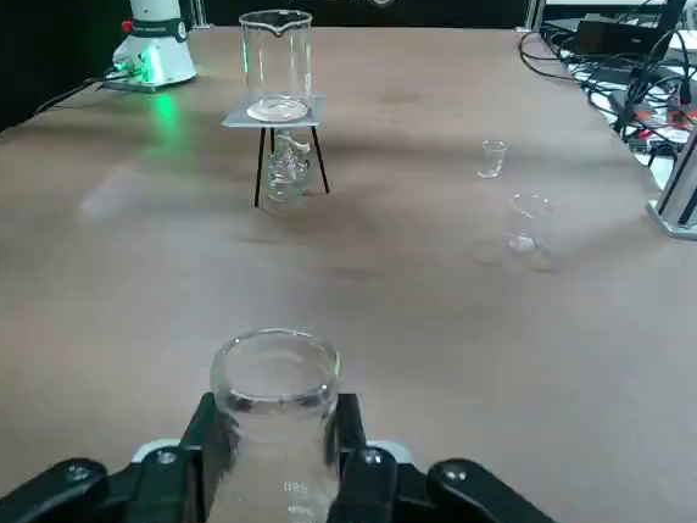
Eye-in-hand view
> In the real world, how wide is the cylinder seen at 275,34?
The real width of the cylinder seen at 275,34 is roughly 8.7 cm.
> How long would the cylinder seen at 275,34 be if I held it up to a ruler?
The estimate for the length of the cylinder seen at 275,34 is 13.6 cm.
